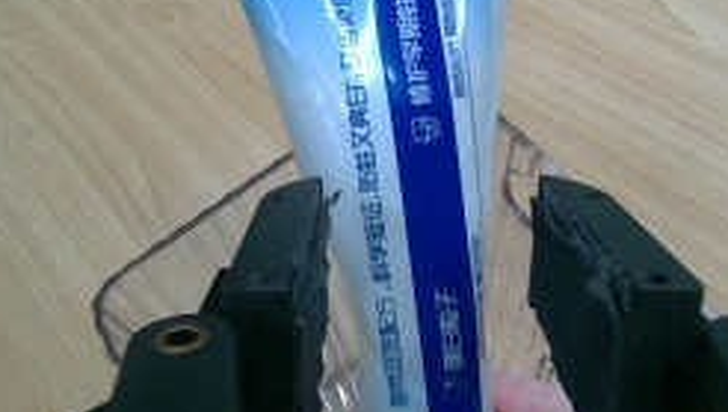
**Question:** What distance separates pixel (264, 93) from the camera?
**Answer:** Maybe 301 mm.

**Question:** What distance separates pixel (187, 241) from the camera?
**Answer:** Maybe 260 mm.

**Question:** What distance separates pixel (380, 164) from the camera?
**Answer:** Maybe 93 mm.

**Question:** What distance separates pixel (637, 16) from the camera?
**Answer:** Maybe 302 mm.

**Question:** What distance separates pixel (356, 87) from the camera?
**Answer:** Maybe 92 mm.

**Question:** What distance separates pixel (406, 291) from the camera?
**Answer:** Maybe 96 mm.

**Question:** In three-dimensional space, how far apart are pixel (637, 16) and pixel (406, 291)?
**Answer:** approx 262 mm

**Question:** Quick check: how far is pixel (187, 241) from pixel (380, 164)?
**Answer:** Around 183 mm, point to point.

